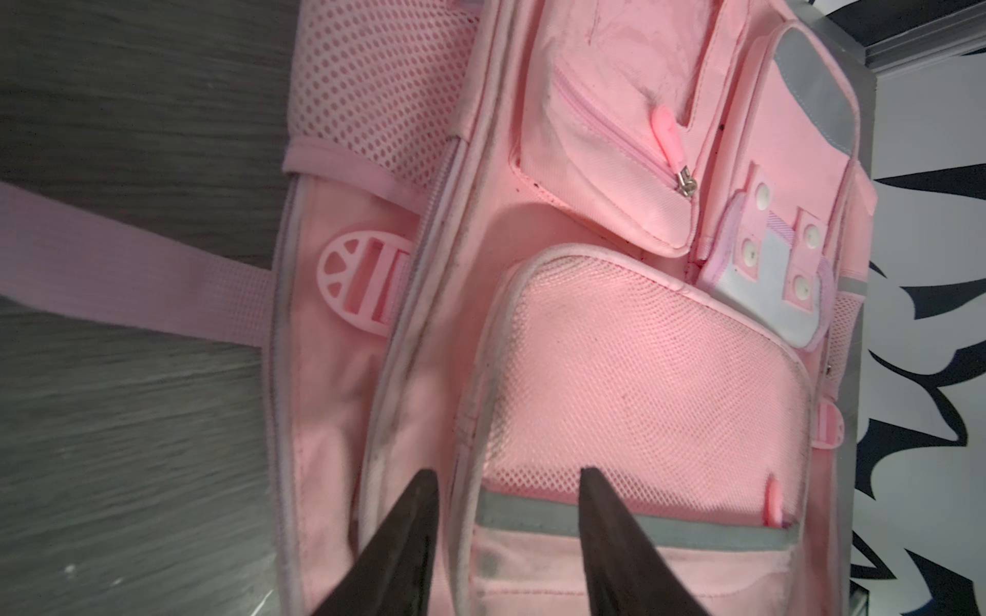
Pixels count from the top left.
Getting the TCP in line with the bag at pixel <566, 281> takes 2.4 cm right and 3.5 cm up.
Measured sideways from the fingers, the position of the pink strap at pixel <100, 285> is 12.5 cm left.
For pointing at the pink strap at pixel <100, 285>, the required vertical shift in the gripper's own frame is up.
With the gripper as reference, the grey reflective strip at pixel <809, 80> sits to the right.
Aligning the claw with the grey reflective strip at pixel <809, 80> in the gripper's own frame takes 19.9 cm right and 10.4 cm up.
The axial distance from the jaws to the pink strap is 3.8 cm.
